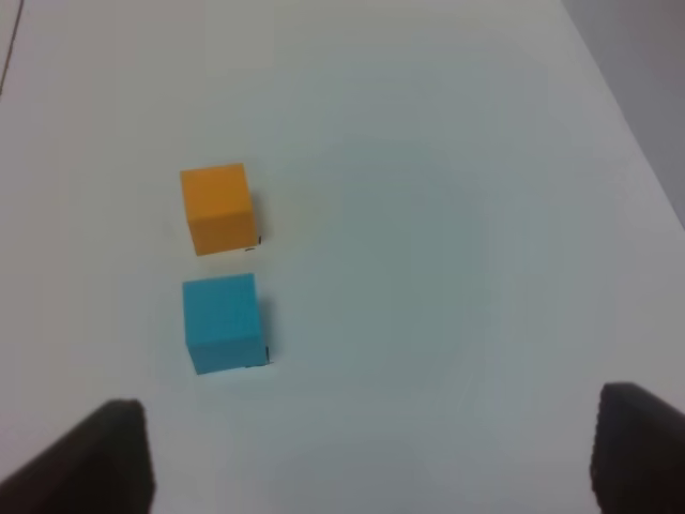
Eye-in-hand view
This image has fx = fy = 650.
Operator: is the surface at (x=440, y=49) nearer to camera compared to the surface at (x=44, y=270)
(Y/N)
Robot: N
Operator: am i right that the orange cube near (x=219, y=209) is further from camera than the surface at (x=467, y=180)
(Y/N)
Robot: N
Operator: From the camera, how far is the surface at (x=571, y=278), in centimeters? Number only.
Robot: 43.4
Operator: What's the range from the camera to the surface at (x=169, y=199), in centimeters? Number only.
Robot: 45.5
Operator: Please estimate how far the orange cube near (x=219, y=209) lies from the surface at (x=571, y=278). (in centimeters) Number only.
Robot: 23.3
